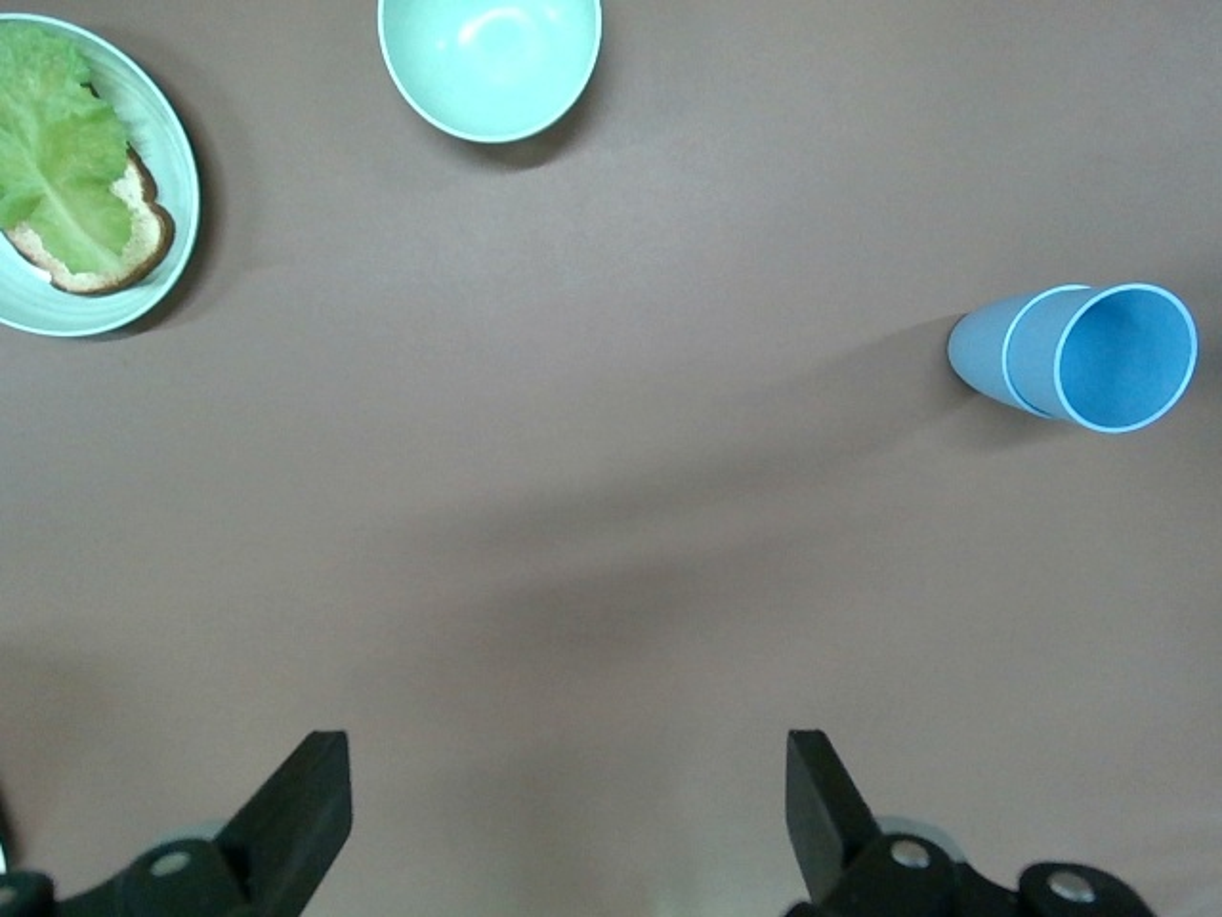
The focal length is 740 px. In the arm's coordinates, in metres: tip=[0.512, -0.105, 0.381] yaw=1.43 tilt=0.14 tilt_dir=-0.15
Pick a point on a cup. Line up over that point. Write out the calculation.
Cup: at (1100, 358)
Where the gripper would land: (603, 434)
Offset right in the picture ≈ 0.308 m
Offset up in the picture ≈ 0.055 m
Picture right, in the arm's axes = (cos(yaw), sin(yaw)) = (cos(1.43), sin(1.43)) = (0.140, 0.990)
Picture up, in the arm's axes = (-sin(yaw), cos(yaw)) = (-0.990, 0.140)
Move = offset right × picture right + offset up × picture up = 0.308 × (0.140, 0.990) + 0.055 × (-0.990, 0.140) = (-0.011, 0.313) m
Target = tip + move = (0.512, -0.105) + (-0.011, 0.313) = (0.501, 0.208) m
Distance to move = √((-0.011)² + 0.313²) = 0.313 m
Already lined up (within 0.02 m)? 0.313 ≥ 0.02, so no
